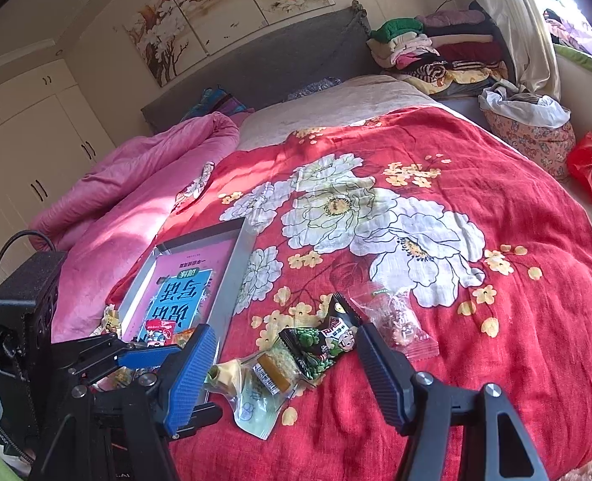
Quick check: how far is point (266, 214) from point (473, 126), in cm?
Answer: It comes to 45.6 centimeters.
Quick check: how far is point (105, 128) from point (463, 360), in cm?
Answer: It comes to 340.3 centimeters.
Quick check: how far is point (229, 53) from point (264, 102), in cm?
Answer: It comes to 54.4 centimeters.
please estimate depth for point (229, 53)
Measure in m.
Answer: Roughly 1.637 meters.
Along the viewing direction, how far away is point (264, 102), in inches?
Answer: The depth is 73.1 inches.
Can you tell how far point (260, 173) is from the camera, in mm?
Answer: Maybe 602 millimeters.
